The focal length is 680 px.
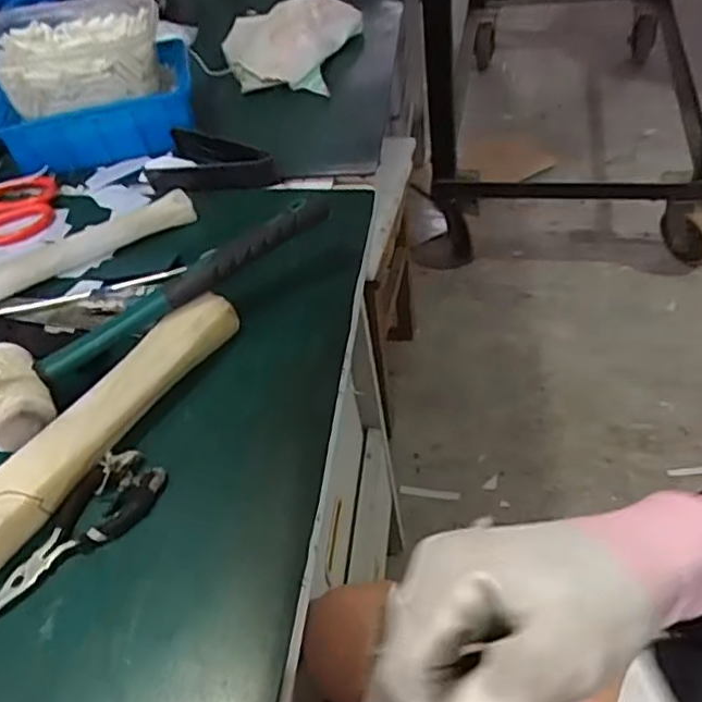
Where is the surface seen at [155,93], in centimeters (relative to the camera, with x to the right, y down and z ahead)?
(-19.2, -25.3, 66.3)

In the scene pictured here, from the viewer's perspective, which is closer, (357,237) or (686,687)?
(686,687)

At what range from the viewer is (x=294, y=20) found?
0.723 meters

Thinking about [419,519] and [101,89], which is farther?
[419,519]

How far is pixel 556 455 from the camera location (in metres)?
1.278

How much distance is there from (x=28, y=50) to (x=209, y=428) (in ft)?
1.460

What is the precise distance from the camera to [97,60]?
62.2cm

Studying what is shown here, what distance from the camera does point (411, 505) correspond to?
1.198m

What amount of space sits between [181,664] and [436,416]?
3.321ft

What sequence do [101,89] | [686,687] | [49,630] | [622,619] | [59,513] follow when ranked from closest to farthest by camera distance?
[622,619], [686,687], [49,630], [59,513], [101,89]

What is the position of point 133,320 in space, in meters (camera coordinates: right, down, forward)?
(-0.154, -0.022, 0.482)

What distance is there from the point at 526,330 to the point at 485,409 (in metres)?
0.250

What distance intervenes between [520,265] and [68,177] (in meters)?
1.131

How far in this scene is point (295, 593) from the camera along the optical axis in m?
0.382

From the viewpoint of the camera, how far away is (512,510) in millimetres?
1181

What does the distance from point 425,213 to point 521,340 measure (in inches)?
18.36

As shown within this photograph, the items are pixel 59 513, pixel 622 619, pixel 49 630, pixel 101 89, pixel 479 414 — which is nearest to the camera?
pixel 622 619

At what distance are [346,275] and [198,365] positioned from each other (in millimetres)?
153

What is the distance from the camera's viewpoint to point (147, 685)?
14.16 inches

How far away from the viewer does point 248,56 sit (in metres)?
0.774

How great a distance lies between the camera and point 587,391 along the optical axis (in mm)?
1377

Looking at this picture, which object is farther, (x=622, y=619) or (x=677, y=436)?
(x=677, y=436)

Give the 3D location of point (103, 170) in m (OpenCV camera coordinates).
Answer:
(-0.243, -0.178, 0.667)
